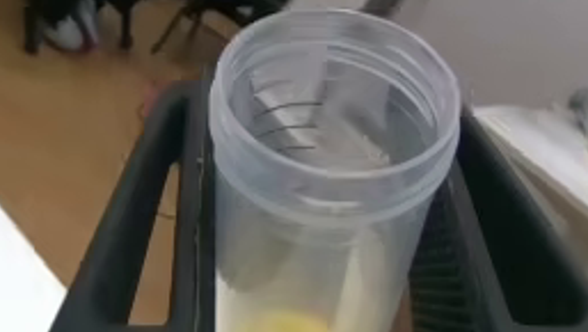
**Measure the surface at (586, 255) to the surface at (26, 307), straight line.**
1.23 meters

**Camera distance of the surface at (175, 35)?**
3.01 meters

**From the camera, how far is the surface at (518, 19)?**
3.06 meters

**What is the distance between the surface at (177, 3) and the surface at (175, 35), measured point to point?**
0.44 meters

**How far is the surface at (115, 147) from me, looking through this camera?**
2.03 meters

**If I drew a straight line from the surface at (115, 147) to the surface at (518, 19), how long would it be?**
1.83 meters

